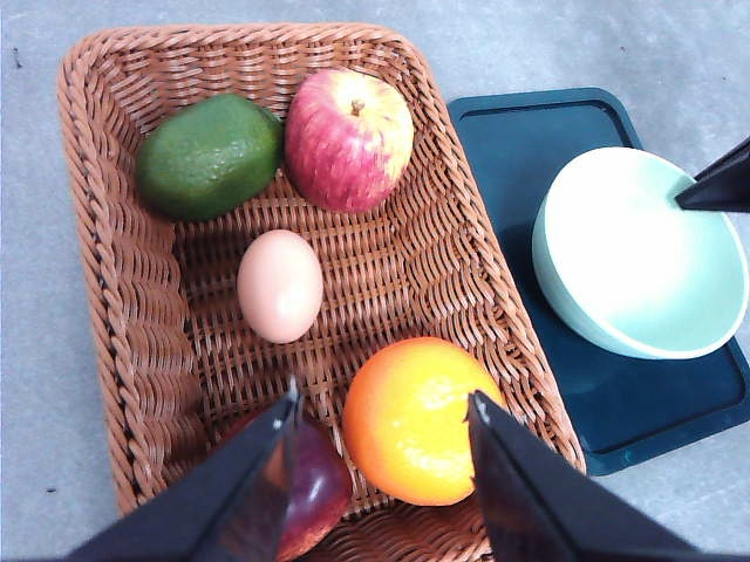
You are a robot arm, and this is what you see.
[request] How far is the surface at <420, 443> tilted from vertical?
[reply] 75°
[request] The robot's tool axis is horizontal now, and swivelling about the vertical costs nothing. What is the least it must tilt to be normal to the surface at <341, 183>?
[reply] 12°
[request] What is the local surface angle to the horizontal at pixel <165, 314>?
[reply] 68°
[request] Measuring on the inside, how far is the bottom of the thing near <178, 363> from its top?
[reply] 5.6 cm
